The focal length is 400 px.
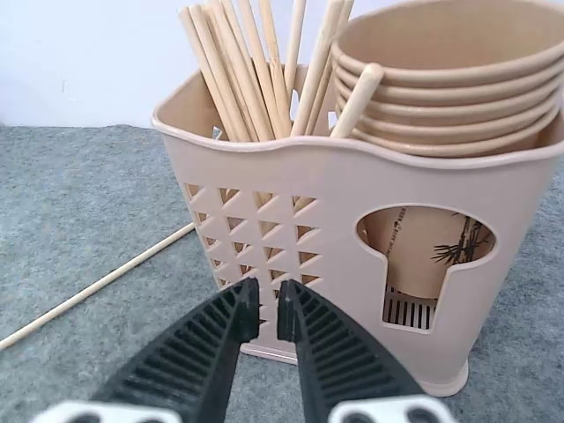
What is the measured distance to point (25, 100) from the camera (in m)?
0.517

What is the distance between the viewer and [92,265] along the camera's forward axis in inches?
12.75

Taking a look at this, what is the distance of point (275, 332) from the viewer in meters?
0.245

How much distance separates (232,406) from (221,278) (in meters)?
0.076

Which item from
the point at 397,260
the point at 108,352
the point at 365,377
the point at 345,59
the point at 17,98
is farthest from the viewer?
the point at 17,98

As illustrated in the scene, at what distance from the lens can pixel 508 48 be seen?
14.8cm

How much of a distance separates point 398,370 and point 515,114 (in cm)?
8.2

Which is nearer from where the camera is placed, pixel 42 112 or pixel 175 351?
pixel 175 351

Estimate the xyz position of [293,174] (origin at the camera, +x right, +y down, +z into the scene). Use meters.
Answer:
(0.001, -0.014, 0.146)

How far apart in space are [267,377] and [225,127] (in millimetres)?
147

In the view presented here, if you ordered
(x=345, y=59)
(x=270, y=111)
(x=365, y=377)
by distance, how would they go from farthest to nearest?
(x=270, y=111) > (x=345, y=59) > (x=365, y=377)

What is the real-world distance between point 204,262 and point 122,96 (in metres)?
0.283

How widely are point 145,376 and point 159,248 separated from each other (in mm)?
259

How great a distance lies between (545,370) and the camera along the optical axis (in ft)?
0.745

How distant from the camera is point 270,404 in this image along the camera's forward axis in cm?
22.5

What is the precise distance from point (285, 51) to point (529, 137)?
32.6 cm

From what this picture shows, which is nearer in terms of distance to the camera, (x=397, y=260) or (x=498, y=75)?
(x=498, y=75)

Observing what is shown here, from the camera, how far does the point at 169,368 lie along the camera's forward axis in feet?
0.284

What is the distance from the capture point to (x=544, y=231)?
0.307 meters

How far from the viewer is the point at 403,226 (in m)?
0.161

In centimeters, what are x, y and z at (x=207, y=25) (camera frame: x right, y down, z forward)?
(-3.7, -8.4, 17.9)

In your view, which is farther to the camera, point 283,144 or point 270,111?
point 270,111

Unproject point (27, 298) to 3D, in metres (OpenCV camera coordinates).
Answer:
(-0.200, 0.066, 0.304)
